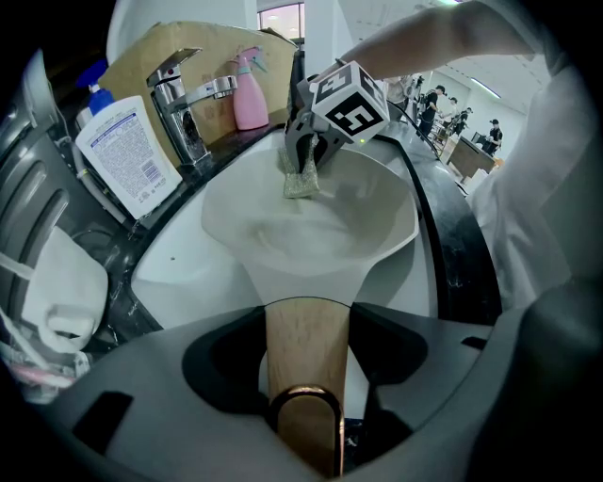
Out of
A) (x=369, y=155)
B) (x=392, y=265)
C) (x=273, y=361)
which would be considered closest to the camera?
(x=273, y=361)

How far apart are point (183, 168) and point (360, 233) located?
0.34 metres

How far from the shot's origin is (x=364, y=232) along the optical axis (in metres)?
0.23

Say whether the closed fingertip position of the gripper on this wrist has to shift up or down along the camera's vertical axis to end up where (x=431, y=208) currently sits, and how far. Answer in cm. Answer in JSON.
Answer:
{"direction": "up", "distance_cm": 8.8}

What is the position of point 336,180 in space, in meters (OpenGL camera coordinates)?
(0.073, 0.123, -0.286)

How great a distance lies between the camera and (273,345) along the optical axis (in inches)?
2.64

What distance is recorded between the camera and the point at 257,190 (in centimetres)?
27.2

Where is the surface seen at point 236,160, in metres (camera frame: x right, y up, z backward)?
(-0.124, 0.145, -0.233)

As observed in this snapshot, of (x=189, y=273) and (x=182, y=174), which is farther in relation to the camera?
(x=182, y=174)

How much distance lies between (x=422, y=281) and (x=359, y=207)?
0.17 m

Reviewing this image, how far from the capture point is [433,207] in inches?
5.24

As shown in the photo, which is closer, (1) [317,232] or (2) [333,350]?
(2) [333,350]

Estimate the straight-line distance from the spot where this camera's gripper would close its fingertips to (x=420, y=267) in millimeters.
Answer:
124

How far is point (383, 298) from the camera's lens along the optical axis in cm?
13.2

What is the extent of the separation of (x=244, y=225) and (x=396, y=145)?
0.37m

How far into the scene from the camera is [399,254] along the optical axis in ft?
0.48

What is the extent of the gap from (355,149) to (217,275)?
34.4cm

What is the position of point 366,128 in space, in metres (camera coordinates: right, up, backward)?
(0.083, 0.141, -0.148)

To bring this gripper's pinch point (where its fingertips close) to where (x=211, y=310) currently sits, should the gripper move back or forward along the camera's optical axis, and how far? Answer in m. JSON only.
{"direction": "forward", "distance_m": 0.027}

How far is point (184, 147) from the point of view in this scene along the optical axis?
0.561 feet

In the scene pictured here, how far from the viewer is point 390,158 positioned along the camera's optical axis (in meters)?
0.24

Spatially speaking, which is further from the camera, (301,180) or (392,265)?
(301,180)

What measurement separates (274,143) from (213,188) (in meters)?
0.20

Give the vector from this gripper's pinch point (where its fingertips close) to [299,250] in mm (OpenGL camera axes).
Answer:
(-13, 33, -114)

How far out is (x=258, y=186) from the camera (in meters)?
0.27

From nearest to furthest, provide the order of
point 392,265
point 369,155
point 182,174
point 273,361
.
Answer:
point 273,361 → point 392,265 → point 182,174 → point 369,155

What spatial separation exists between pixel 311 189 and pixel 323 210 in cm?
4.7
